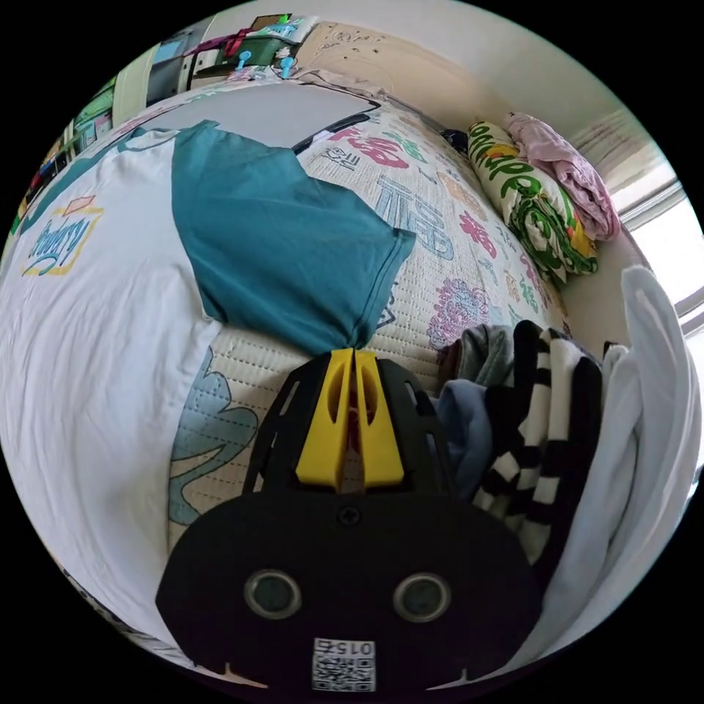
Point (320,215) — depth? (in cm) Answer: It's about 21.9 cm away.
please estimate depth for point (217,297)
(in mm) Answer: I'd say 156 mm.
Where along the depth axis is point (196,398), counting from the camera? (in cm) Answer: 14.8 cm from the camera.
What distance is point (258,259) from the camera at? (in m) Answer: It's roughly 0.176 m from the lens.
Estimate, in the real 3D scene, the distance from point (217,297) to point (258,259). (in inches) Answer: Just about 2.1 in.
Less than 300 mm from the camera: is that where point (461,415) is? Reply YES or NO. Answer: YES
